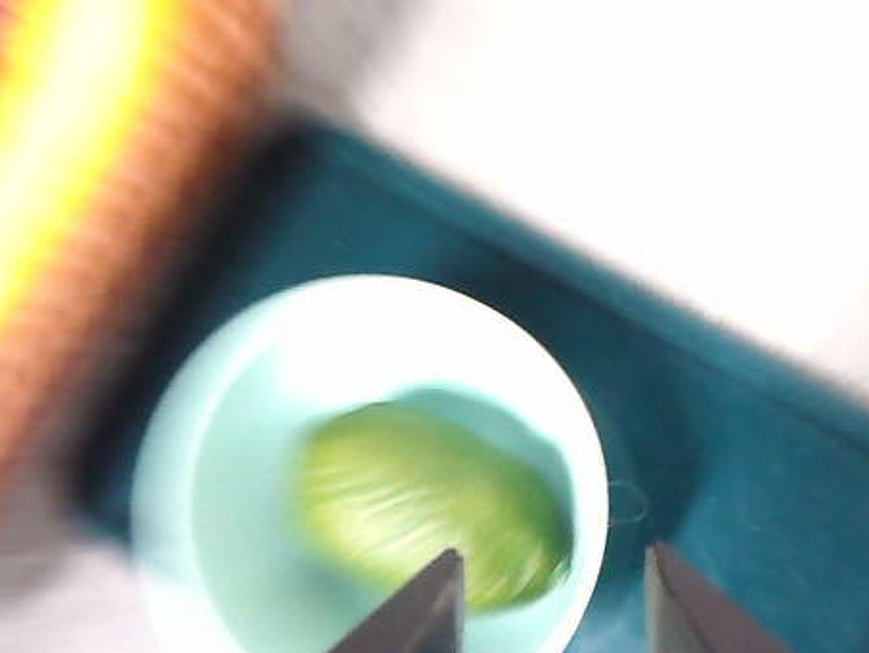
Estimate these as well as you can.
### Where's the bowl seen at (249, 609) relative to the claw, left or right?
left

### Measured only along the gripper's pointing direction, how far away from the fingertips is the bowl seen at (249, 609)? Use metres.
0.095 meters

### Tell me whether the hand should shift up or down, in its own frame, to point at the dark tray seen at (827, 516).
down

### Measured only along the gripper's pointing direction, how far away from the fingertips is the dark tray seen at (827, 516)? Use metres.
0.117 meters

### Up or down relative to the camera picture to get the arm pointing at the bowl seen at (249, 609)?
down

